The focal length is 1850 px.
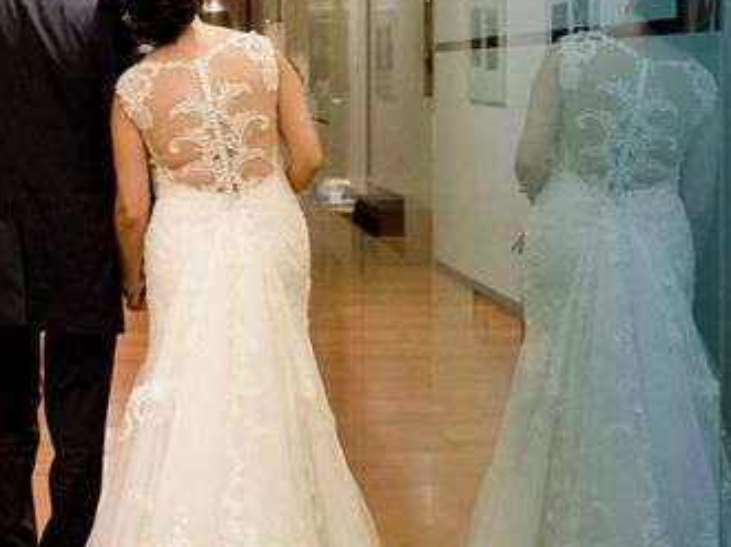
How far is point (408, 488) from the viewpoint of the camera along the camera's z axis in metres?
4.60

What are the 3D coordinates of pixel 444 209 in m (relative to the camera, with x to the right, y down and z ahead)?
(0.17, -0.14, 3.99)

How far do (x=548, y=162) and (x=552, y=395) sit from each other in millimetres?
372

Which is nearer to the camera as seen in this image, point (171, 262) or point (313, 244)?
point (171, 262)

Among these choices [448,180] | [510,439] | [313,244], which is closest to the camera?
[510,439]

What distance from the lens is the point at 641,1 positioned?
2.35 metres

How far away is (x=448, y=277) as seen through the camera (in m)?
3.89

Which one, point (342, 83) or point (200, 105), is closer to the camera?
point (200, 105)

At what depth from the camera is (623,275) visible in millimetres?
2593

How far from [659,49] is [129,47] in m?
2.28

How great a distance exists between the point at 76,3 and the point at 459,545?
159 cm

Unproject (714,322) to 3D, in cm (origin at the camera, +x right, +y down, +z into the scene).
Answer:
(39, 5, 206)

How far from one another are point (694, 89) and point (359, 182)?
3.26 meters

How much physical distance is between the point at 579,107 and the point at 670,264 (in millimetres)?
507

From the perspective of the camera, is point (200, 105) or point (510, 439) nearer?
point (510, 439)

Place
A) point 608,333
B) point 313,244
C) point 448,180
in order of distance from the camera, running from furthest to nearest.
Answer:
point 313,244 → point 448,180 → point 608,333

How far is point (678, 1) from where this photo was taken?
217 cm

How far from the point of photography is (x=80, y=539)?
178 inches

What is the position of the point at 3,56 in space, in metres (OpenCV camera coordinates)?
(-0.85, -0.51, 4.32)

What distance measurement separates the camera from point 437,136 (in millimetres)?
4080

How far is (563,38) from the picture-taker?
280 cm

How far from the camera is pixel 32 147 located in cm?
432

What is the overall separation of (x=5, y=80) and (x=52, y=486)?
3.27ft
